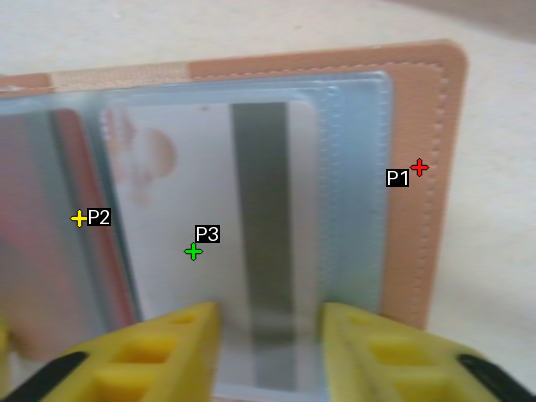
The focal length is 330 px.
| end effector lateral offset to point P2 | left by 0.060 metres |
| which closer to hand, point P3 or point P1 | point P3 |
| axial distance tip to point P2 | 0.019 metres |
